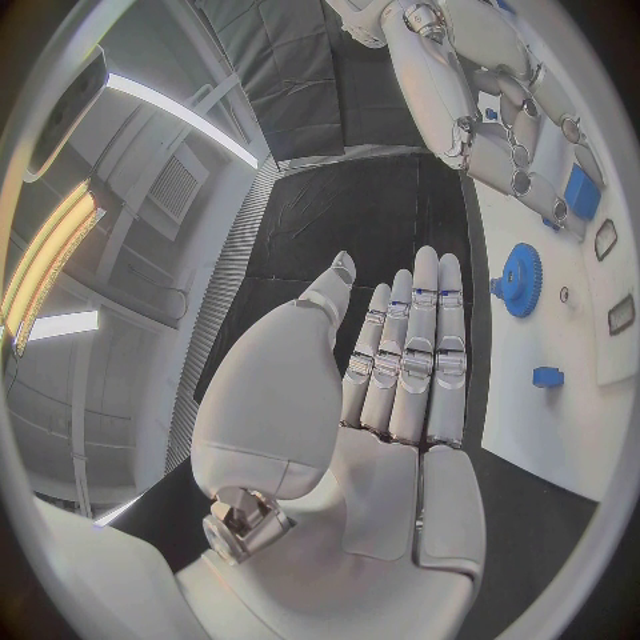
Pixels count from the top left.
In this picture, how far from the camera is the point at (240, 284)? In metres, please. approx. 1.203 metres
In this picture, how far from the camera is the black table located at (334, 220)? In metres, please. approx. 0.984 metres
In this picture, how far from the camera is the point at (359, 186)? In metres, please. approx. 0.973 metres
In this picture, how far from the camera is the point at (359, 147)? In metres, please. approx. 1.102 metres
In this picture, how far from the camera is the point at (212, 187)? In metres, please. approx. 1.823 metres
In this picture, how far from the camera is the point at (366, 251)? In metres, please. approx. 0.839 metres
